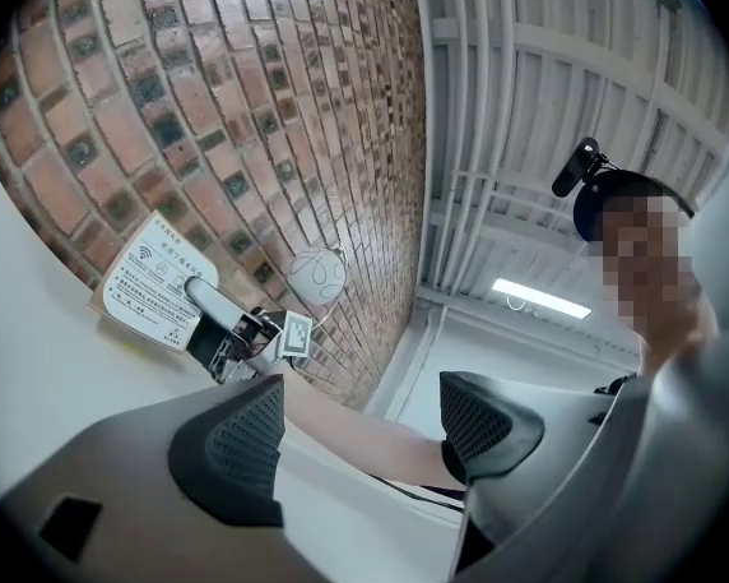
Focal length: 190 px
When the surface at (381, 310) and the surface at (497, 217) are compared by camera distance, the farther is the surface at (497, 217).
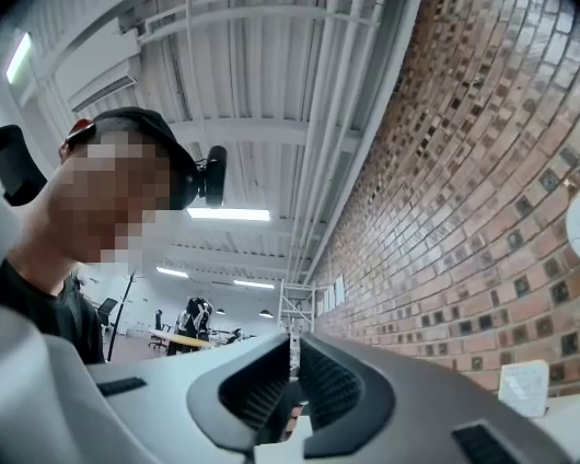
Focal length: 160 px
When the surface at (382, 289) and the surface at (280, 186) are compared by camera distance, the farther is the surface at (280, 186).
